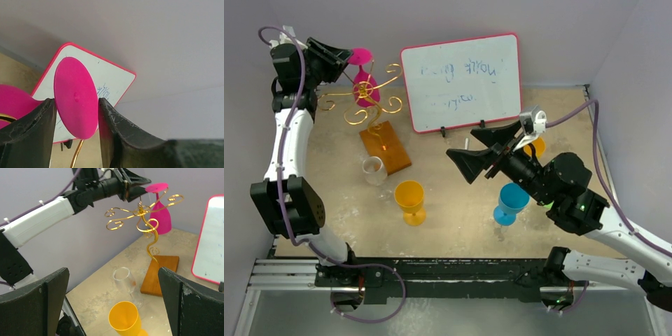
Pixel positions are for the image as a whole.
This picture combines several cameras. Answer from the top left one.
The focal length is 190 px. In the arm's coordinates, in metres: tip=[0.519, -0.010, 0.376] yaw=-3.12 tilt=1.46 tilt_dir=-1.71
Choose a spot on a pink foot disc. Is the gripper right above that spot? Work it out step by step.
Pink foot disc: pixel (75, 94)
Spot straight below the gripper: (68, 104)
Gap right in the picture ~ 0.009 m
Gap up in the picture ~ 0.011 m
Picture right, in the arm's axes = (cos(yaw), sin(yaw)) = (cos(-3.12), sin(-3.12)) = (-1.000, -0.022)
Picture up, in the arm's axes = (-sin(yaw), cos(yaw)) = (0.022, -1.000)
Move = gap right * picture right + gap up * picture up = 0.009 * (-1.000, -0.022) + 0.011 * (0.022, -1.000) = (-0.009, -0.011) m
Target = tip + move = (0.519, -0.010) + (-0.009, -0.011) = (0.510, -0.021) m
Length of the move = sqrt((-0.009)**2 + (-0.011)**2) = 0.014 m
Lined up (within 0.02 m)? 0.014 < 0.02, so yes
